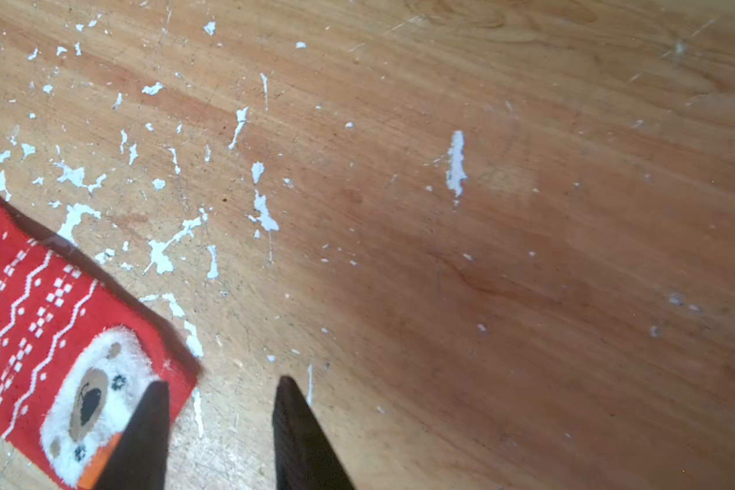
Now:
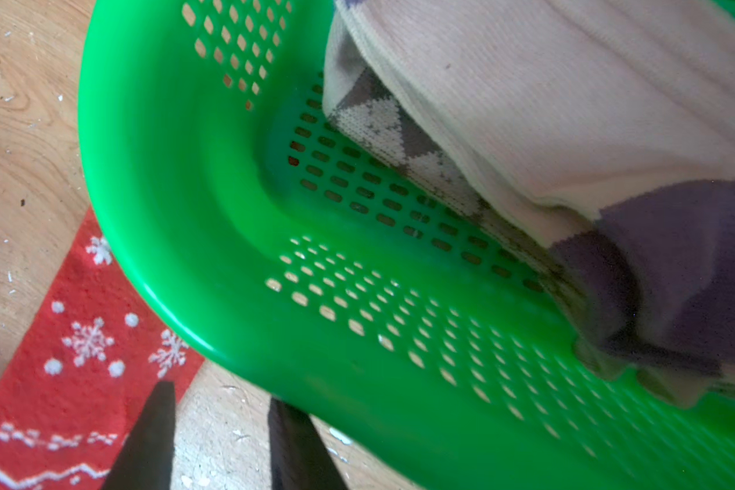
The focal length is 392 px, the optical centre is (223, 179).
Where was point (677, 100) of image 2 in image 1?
out of view
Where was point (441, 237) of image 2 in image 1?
out of view
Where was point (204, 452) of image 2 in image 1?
[95, 5]
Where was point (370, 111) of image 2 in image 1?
out of view
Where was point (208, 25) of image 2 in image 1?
out of view
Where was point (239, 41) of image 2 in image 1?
out of view
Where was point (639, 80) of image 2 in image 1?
out of view
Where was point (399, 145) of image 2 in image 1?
out of view
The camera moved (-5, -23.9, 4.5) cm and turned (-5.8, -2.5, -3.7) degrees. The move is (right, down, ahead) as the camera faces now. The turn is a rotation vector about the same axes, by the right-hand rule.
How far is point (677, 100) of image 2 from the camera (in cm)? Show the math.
Same point in image 1: out of view, so can't triangulate
Depth by eye: about 12.1 cm
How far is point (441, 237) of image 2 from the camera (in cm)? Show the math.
Same point in image 1: out of view, so can't triangulate
Depth by eye: about 15.9 cm
